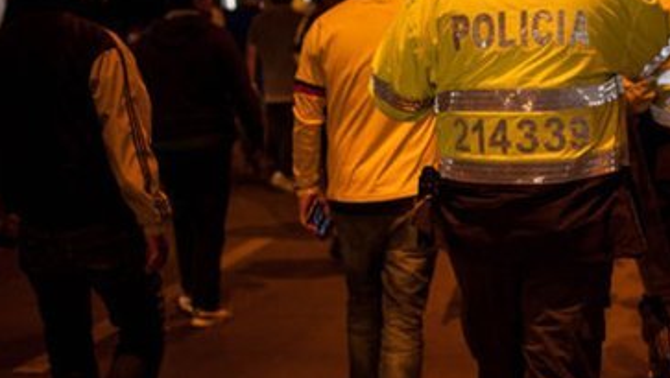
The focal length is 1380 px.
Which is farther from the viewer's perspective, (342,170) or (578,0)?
(342,170)

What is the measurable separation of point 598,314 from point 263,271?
5799 millimetres

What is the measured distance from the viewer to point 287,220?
11815 mm

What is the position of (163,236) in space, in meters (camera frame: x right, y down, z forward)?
(-0.62, 0.18, 5.10)

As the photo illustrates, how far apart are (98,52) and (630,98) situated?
6.04 feet

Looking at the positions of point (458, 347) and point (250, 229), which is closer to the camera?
point (458, 347)

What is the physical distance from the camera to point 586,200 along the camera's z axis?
3816mm

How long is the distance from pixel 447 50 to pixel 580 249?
681 mm

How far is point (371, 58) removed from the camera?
5309mm

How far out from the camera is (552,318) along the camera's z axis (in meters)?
3.82

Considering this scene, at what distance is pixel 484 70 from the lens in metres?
3.85

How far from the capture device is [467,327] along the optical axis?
13.2 feet

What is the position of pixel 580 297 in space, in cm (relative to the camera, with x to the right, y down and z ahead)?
(69, 31, 385)

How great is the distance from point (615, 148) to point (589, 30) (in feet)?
1.20

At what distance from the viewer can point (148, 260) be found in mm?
5076

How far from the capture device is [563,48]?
3.77 meters

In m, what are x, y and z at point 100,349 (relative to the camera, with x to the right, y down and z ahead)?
(-1.24, 0.85, 7.45)

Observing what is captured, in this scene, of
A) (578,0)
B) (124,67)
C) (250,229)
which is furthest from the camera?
(250,229)

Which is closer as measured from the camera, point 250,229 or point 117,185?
point 117,185

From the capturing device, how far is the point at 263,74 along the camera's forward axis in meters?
13.0

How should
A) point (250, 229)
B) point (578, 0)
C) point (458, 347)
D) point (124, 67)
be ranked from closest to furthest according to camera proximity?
point (578, 0), point (124, 67), point (458, 347), point (250, 229)

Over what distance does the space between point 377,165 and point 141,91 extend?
3.02 feet

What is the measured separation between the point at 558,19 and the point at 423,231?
2.50 feet
